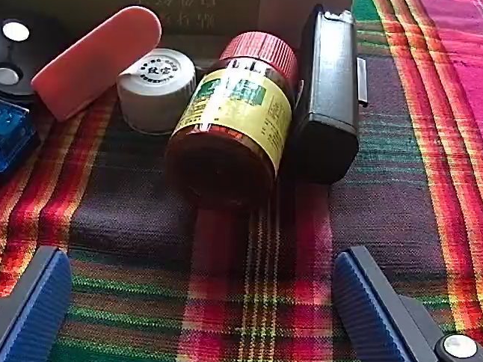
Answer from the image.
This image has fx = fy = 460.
Which direction word would guide someone correctly about where the red lid is relative to the white cap at <157, 86>, left or right?
Answer:
right
To put the white cap at <157, 86> on the opposite side of the red lid in the camera's view, should it be moved right or left?
Answer:
right
